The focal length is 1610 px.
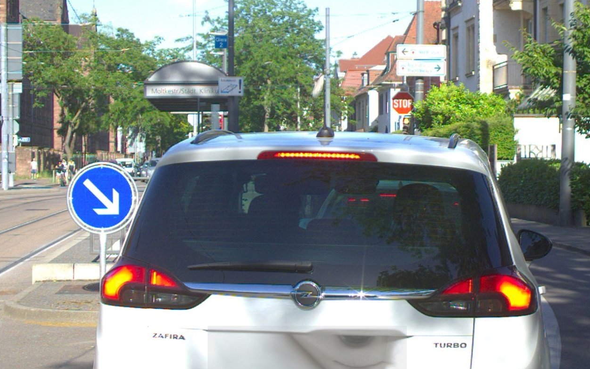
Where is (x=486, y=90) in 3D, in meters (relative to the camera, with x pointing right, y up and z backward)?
(8.19, 3.96, -68.77)

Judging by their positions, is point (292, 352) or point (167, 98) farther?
point (167, 98)

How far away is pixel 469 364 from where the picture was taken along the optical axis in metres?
5.82

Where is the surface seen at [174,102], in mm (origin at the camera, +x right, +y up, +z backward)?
(-2655, 1797, -35603)

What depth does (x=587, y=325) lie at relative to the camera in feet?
50.3

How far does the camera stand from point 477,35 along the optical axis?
233ft

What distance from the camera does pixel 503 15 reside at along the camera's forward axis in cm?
6675

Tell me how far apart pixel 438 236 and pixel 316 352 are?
613 mm

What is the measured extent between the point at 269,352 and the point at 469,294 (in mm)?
753

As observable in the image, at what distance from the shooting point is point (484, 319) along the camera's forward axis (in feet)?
19.2

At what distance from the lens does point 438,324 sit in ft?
19.4

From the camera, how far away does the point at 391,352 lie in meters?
5.82

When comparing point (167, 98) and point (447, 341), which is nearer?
point (447, 341)

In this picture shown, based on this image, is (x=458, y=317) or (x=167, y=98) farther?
(x=167, y=98)

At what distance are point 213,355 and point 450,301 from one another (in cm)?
89

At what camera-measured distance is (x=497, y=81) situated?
219 feet

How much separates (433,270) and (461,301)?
0.52 feet

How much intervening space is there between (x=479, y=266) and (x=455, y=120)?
52.7m

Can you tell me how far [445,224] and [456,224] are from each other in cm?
4

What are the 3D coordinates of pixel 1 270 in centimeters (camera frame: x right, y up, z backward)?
(-393, -114, -2155)

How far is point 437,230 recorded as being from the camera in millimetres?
5795
